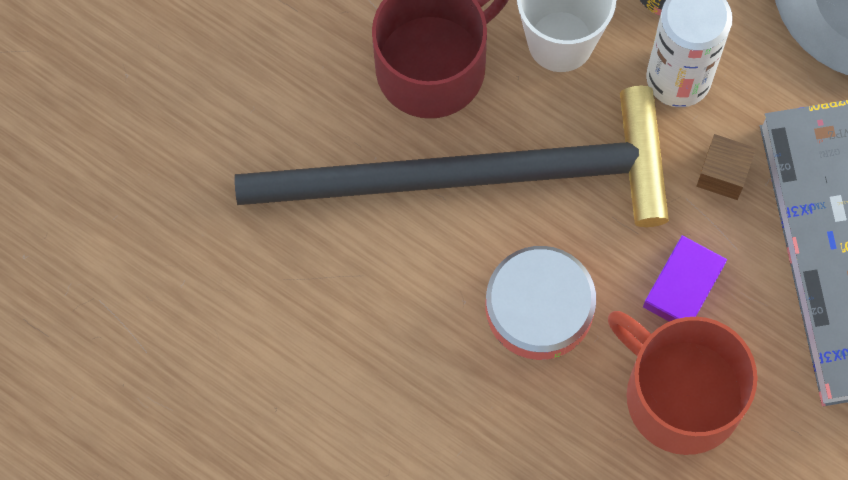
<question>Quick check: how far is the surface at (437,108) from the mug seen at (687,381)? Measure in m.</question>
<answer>0.29 m</answer>
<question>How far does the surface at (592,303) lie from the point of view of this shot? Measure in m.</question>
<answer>1.62 m</answer>
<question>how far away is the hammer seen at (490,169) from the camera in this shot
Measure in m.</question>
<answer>1.66 m</answer>
